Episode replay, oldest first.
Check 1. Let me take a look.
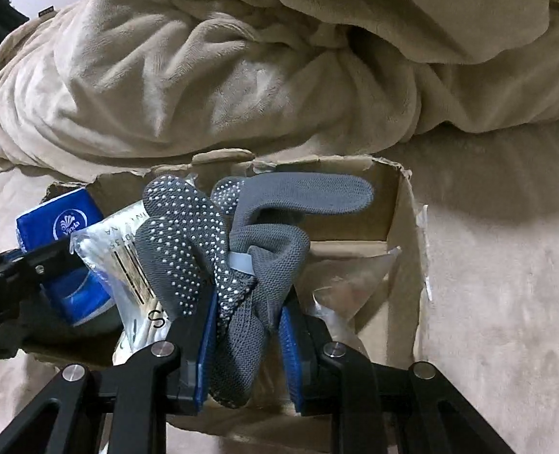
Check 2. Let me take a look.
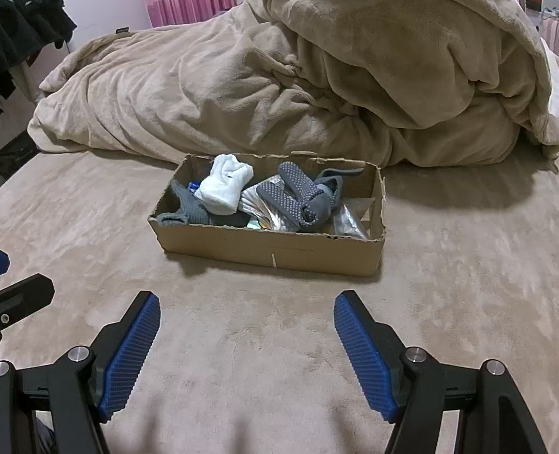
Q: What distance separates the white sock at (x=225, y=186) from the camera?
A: Approximately 314 millimeters
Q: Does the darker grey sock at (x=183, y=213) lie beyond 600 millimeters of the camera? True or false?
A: False
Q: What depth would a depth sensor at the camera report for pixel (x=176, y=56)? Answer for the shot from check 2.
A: Approximately 495 millimeters
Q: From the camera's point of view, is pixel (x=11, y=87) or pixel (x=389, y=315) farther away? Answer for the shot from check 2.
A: Pixel (x=11, y=87)
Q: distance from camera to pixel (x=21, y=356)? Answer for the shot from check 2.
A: Approximately 241 millimeters
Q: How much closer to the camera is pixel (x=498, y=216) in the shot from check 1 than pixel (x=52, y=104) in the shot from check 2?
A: 406 millimeters
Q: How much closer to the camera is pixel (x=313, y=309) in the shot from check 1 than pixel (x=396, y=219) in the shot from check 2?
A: 251 millimeters
